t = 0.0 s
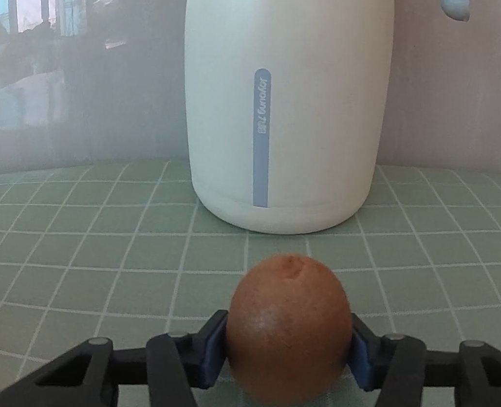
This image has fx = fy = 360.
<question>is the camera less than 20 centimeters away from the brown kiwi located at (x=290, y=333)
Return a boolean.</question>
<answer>True</answer>
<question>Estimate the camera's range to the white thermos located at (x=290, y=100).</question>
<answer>17.5 centimeters.</answer>
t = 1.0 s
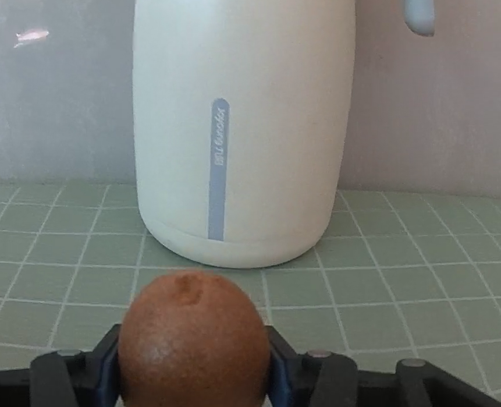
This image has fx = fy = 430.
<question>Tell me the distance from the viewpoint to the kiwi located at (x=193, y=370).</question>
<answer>9.2 centimeters.</answer>
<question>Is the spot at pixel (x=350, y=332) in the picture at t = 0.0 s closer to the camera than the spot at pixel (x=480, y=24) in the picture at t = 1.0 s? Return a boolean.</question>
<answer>True</answer>
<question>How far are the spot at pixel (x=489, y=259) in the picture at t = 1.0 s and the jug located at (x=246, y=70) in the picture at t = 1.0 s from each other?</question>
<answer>21.8 centimeters.</answer>
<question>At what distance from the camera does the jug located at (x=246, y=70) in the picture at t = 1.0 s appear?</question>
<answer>19.7 centimeters.</answer>
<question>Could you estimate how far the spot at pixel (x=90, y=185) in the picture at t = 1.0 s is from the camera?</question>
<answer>32.5 centimeters.</answer>
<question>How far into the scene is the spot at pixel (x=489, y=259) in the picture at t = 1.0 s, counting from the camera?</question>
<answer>27.7 centimeters.</answer>
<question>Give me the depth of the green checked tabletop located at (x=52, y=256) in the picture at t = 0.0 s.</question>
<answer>20.8 centimeters.</answer>
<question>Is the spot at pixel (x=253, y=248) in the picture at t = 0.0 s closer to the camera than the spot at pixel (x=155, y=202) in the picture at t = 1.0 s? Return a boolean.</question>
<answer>True</answer>
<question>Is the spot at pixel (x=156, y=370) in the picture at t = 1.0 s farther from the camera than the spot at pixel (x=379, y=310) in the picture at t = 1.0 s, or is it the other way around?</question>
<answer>The spot at pixel (x=379, y=310) in the picture at t = 1.0 s.</answer>
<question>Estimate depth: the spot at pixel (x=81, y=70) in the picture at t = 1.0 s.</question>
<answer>30.9 centimeters.</answer>
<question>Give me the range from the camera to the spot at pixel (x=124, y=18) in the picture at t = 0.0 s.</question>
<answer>27.2 centimeters.</answer>
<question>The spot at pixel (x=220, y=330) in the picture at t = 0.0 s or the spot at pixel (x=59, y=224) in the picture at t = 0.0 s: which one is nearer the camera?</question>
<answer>The spot at pixel (x=220, y=330) in the picture at t = 0.0 s.</answer>
